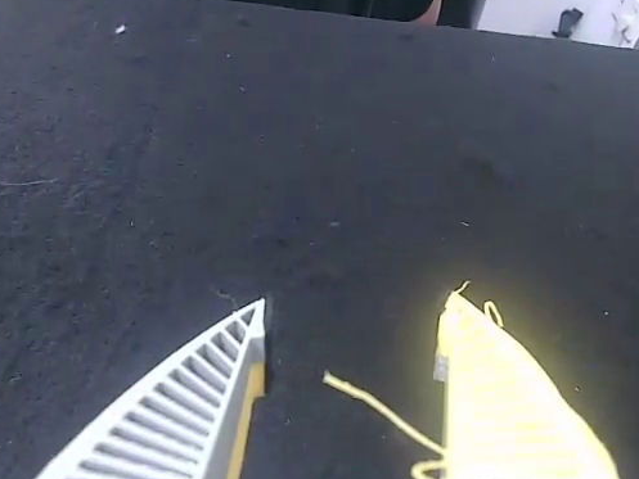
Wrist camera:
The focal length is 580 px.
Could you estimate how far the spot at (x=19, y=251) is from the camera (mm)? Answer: 266 millimetres
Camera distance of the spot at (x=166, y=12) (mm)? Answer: 420 millimetres
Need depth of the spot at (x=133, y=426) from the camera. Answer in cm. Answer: 9.2 centimetres
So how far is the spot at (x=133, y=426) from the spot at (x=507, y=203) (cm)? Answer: 26.0 centimetres
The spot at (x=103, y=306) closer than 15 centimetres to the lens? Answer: no
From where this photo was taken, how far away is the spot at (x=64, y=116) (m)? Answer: 0.333 metres
